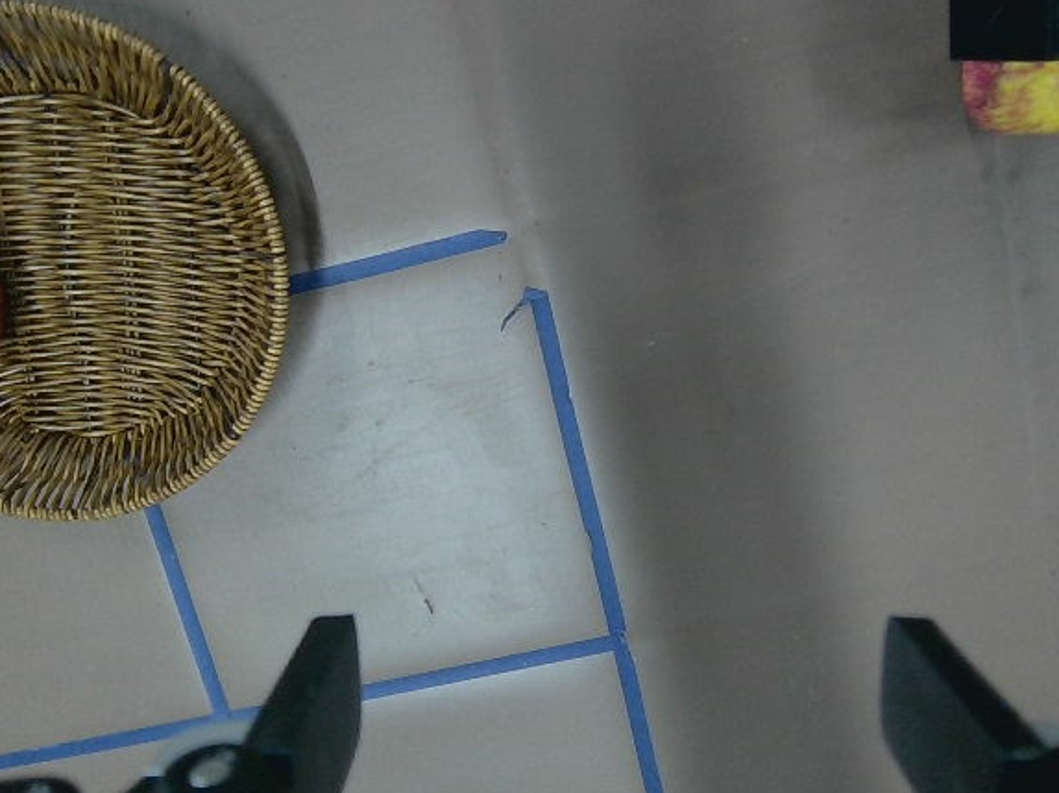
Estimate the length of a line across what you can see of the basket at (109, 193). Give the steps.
Actual span ≈ 23.3 cm
Opposite edges: (111, 26), (111, 514)
Apparent span = 514 − 26 = 488 px
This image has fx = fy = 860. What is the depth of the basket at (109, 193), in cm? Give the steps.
Depth = focal length × actual span ÷ apparent span = 860 × 23.3 ÷ 488 = 41.1 cm
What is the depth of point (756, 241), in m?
0.435
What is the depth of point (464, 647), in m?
0.487
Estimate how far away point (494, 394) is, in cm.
45.6
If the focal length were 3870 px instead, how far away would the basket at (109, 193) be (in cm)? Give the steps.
Depth = focal length × actual span ÷ apparent span = 3870 × 23.3 ÷ 488 = 184.8 cm
